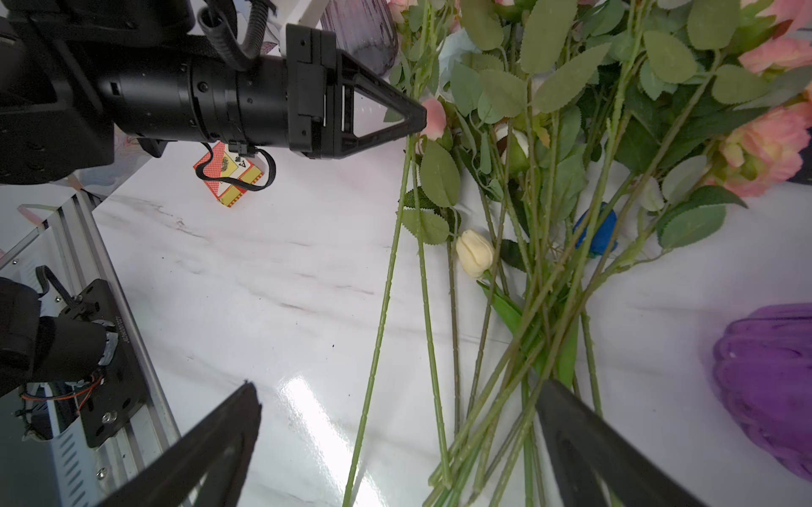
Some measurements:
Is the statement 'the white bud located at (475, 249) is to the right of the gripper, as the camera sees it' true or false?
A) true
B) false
A) true
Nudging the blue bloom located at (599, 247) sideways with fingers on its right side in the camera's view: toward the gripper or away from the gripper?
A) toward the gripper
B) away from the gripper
A) toward the gripper
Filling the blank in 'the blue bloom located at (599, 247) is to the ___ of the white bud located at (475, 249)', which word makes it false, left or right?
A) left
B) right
A) left
